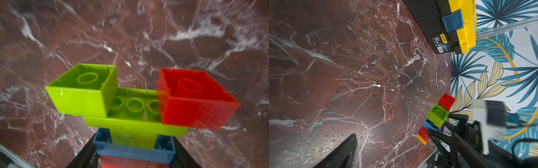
In the comparison between the lime square brick seen at column 81, row 93 and the spot at column 68, row 138, the closer to the camera is the lime square brick seen at column 81, row 93.
Relative to the camera, the spot at column 168, row 73 sits at a depth of 0.068 metres.
The spot at column 172, row 78 sits 0.069 metres from the camera.
